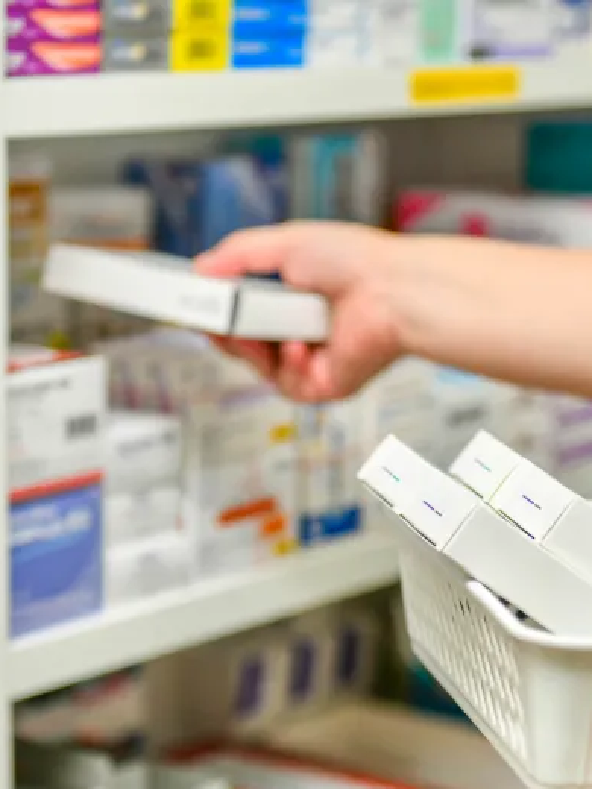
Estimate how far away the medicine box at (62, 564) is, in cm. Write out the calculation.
Endpoints: (55, 480), (56, 623)
Real size ≈ 10.0 cm
Size in pixels = sqrt((56 - 55)^2 + (623 - 480)^2) = 143 px
Focal length ≈ 1840 px
Depth = focal length * real size / size in pixels = 1840 * 10.0 / 143 = 128.7 cm
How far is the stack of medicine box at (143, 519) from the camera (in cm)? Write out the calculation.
Endpoints: (147, 412), (149, 595)
Real size ≈ 13.7 cm
Size in pixels = sqrt((149 - 147)^2 + (595 - 412)^2) = 183 px
Depth = focal length * real size / size in pixels = 1840 * 13.7 / 183 = 137.7 cm
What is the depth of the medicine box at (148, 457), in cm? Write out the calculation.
Endpoints: (138, 411), (138, 494)
Real size ≈ 6.1 cm
Size in pixels = 494 - 411 = 83 px
Depth = focal length * real size / size in pixels = 1840 * 6.1 / 83 = 135.2 cm
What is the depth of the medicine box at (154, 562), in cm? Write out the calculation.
Endpoints: (104, 577), (193, 553)
Real size ≈ 7.0 cm
Size in pixels = sqrt((193 - 104)^2 + (577 - 553)^2) = 92 px
Depth = focal length * real size / size in pixels = 1840 * 7.0 / 92 = 140.0 cm
